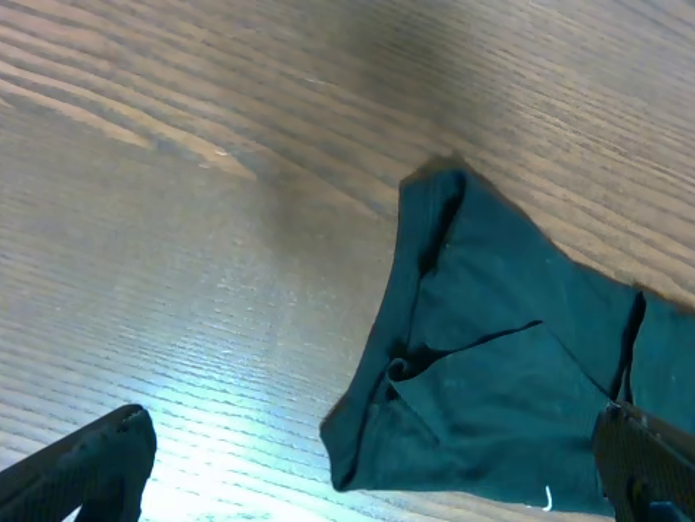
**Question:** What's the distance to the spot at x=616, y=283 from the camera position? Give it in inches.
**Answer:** 12.0in

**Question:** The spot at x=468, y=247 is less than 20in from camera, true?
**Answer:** yes

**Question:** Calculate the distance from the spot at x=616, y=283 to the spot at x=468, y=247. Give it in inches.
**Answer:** 4.2in

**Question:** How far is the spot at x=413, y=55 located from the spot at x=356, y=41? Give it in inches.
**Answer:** 1.4in

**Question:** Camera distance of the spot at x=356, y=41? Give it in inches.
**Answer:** 11.5in

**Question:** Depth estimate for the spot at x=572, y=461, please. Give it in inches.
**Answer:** 11.5in

